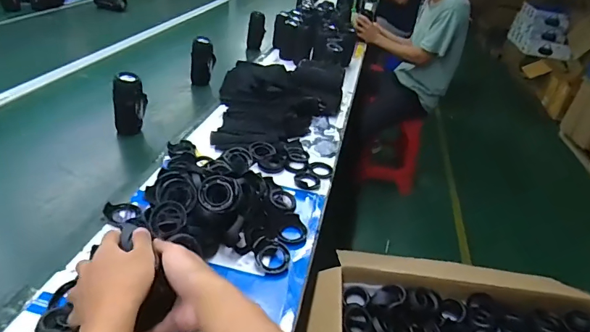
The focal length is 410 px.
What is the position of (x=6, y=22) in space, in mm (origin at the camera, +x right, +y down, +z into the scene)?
(-1179, -586, 1686)

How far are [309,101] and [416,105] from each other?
1233mm

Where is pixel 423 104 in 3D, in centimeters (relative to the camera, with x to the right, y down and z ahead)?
(69.7, -33.6, 223.3)

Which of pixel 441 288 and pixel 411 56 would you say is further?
pixel 411 56

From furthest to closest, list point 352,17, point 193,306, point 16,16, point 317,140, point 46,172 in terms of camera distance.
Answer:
point 352,17, point 16,16, point 317,140, point 46,172, point 193,306

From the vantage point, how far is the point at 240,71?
1.23 m

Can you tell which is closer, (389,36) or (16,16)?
(16,16)

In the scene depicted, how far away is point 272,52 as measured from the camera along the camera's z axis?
177.8 centimetres

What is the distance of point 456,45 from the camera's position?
2.06 m

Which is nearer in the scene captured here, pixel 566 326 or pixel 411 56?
pixel 566 326

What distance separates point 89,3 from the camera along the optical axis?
6.911 feet

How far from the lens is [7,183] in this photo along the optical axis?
2.841ft

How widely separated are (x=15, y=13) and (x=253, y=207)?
1717mm

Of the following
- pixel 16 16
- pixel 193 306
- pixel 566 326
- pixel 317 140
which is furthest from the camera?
pixel 16 16

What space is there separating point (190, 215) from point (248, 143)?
356 millimetres

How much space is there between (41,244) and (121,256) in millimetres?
332

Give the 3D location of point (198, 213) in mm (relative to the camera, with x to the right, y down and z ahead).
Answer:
(-164, 81, 699)

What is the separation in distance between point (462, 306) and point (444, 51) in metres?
1.45

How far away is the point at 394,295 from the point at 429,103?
1576 mm

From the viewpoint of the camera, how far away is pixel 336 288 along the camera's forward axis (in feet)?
2.60

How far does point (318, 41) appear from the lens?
5.426 feet

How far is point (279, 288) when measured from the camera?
69.5 cm

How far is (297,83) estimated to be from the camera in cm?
142.1
